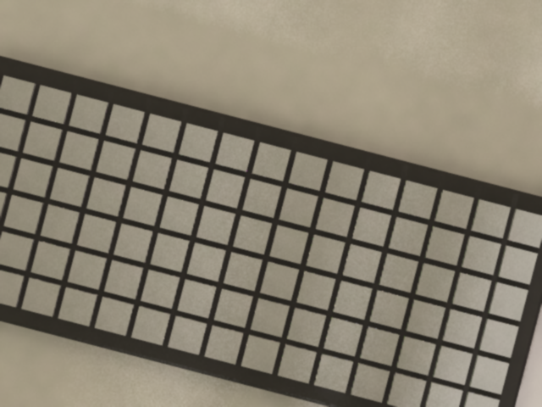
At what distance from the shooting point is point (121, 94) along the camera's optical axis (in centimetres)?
59.7

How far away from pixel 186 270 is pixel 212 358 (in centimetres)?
4.6

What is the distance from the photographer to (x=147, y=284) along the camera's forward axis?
1.948 ft

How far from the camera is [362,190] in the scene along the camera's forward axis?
1.958 ft

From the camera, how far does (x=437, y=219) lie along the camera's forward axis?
594 millimetres

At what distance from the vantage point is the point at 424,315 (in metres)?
0.594

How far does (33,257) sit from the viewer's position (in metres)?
0.597

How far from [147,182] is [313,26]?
118 millimetres

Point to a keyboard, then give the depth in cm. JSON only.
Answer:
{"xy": [259, 250], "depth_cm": 59.4}

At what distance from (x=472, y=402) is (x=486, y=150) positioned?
0.129 m

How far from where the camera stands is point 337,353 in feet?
1.958

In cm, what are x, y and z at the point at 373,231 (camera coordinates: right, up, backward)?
(5.2, -1.4, -59.4)

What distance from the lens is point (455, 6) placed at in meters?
0.611

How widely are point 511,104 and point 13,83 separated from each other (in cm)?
25.4

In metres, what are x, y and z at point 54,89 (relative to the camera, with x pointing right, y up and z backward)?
(-0.109, 0.057, -0.594)
